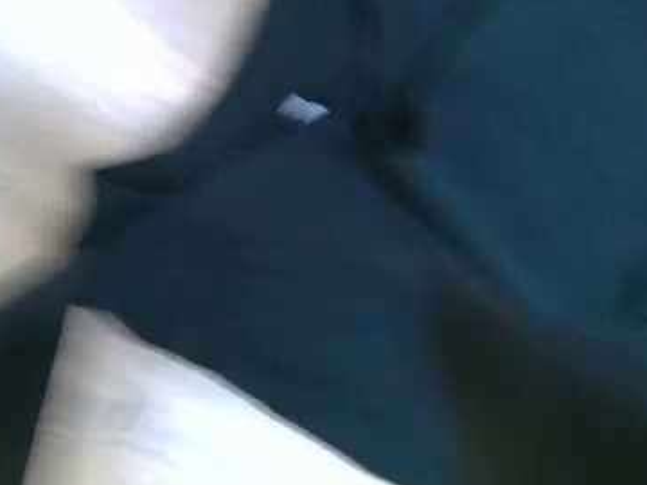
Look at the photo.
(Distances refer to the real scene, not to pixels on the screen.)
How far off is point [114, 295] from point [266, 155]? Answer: 7.7 centimetres.
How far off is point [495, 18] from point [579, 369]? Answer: 23.3 centimetres.
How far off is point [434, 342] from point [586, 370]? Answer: 22.9 centimetres.
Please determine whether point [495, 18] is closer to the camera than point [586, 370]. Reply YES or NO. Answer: NO.
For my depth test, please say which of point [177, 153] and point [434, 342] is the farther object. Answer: Point [434, 342].
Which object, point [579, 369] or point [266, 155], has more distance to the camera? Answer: Point [266, 155].
